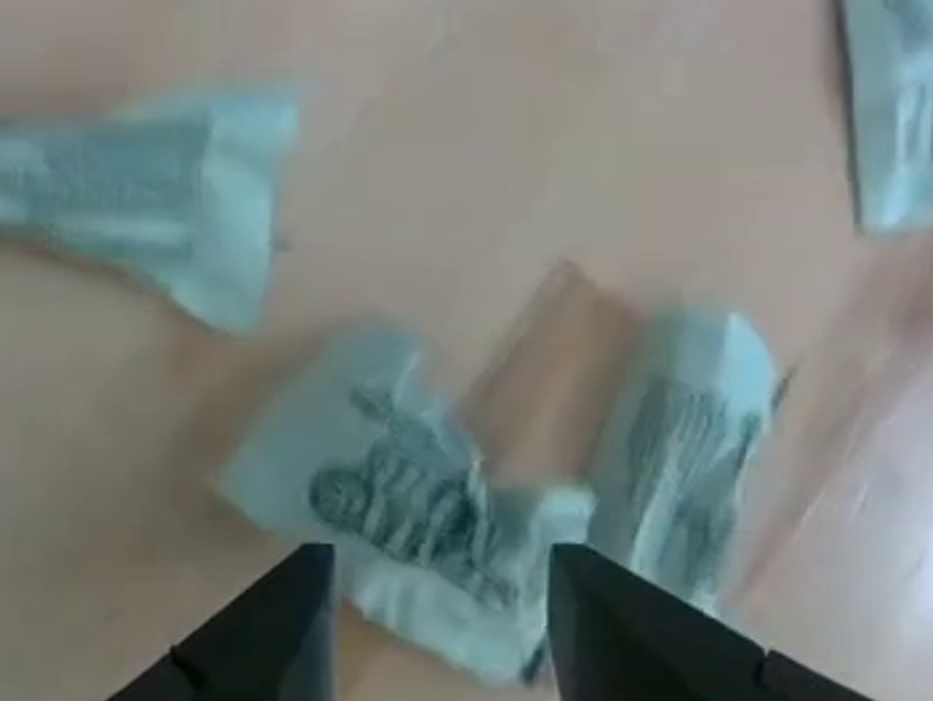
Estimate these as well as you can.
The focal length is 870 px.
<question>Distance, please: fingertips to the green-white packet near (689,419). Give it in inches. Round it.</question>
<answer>I estimate 2 inches.</answer>
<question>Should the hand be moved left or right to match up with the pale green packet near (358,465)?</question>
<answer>I'm going with left.</answer>
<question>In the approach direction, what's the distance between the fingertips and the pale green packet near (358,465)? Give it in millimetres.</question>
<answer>Estimated 8 millimetres.</answer>
